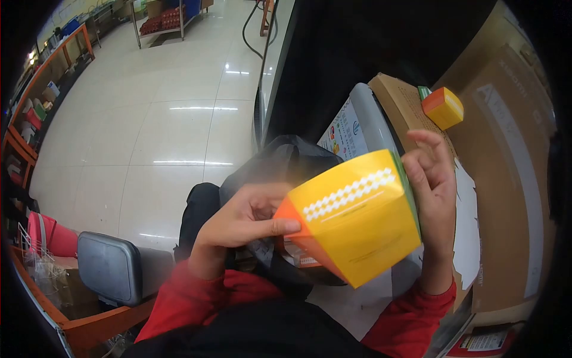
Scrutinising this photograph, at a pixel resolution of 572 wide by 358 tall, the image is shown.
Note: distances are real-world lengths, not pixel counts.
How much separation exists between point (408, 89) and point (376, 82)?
126 mm

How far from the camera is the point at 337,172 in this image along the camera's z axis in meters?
0.154

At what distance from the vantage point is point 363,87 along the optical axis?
440 millimetres

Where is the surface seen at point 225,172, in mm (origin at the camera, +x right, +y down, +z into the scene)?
(-357, -35, 1133)

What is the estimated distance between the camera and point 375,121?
15.76 inches

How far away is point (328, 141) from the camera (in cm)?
63.6

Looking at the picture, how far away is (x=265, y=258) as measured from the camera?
0.971ft

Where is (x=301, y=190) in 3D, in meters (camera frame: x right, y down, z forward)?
(0.018, 0.012, 0.172)

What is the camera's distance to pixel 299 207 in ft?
0.567

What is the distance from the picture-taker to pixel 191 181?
1.051 metres

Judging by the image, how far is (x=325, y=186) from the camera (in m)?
0.158

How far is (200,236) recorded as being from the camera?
20.3cm

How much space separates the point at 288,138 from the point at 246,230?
1.373 feet

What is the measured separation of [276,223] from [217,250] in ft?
0.346

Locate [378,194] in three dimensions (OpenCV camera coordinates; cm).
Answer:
(7.4, 1.3, 12.7)
